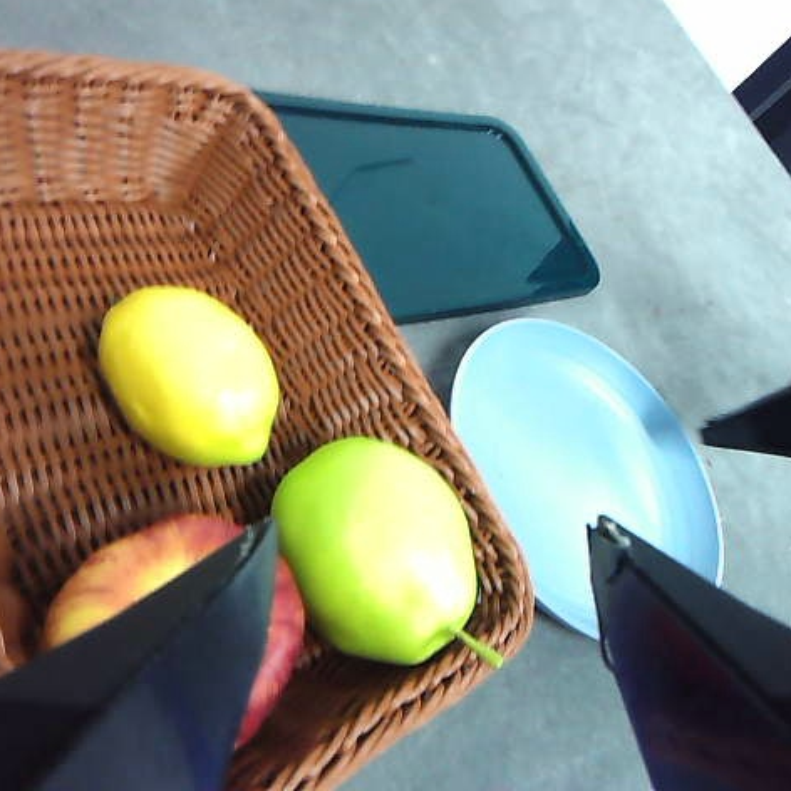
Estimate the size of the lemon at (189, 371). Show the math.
Physical size: about 6.8 cm
Opposite edges: (189, 289), (189, 463)
Apparent size = 463 - 289 = 174 px
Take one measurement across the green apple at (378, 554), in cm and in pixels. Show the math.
Physical size: about 8.3 cm
Opposite edges: (350, 438), (405, 665)
Apparent size = sqrt((405 - 350)^2 + (665 - 438)^2) = 234 px
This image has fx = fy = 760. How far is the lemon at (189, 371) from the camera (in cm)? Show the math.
Depth = focal length * physical size / apparent size = 760 * 6.8 / 174 = 29.7 cm
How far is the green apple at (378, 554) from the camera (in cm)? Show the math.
Depth = focal length * physical size / apparent size = 760 * 8.3 / 234 = 27.0 cm
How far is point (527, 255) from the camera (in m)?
0.545
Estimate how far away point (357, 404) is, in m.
0.340
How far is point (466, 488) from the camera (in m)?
0.321
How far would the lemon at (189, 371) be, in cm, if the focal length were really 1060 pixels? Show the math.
Depth = focal length * physical size / apparent size = 1060 * 6.8 / 174 = 41.4 cm
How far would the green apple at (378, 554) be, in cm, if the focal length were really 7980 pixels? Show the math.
Depth = focal length * physical size / apparent size = 7980 * 8.3 / 234 = 283.1 cm
